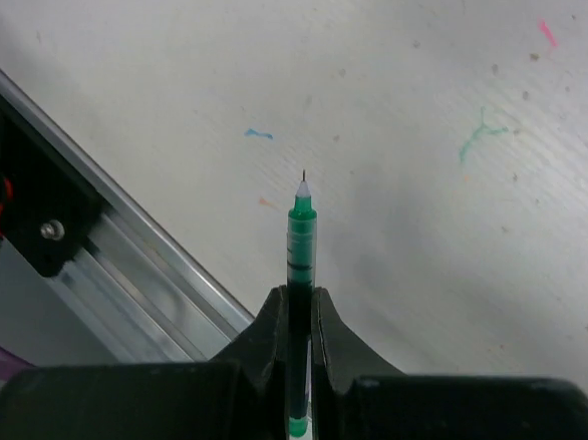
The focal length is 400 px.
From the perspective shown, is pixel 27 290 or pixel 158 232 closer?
pixel 158 232

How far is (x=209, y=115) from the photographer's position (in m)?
0.223

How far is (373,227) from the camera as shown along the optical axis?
19.9cm

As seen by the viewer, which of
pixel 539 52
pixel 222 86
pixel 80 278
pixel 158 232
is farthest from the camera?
pixel 80 278

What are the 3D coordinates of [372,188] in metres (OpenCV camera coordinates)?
(0.039, -0.015, 0.197)

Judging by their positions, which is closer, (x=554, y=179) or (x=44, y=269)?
(x=554, y=179)

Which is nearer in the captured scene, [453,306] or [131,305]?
[453,306]

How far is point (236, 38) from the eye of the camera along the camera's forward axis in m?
0.212

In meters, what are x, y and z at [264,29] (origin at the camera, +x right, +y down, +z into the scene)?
(-0.015, -0.099, 0.207)

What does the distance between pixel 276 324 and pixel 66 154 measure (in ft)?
0.703

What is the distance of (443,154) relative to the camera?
0.184m

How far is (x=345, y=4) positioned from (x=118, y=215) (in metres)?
0.178

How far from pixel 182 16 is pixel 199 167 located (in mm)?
84

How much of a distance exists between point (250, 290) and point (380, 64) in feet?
0.452

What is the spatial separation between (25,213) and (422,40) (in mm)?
259

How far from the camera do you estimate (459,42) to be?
17.7 centimetres

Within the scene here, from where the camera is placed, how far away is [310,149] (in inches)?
8.08

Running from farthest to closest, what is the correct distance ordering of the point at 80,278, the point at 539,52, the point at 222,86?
the point at 80,278
the point at 222,86
the point at 539,52

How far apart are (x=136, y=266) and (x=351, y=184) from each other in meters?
0.144

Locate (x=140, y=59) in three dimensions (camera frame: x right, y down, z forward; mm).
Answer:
(-90, -94, 234)

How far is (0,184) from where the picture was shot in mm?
255

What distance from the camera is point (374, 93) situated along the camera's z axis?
192mm

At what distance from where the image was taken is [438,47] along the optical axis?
7.08 inches
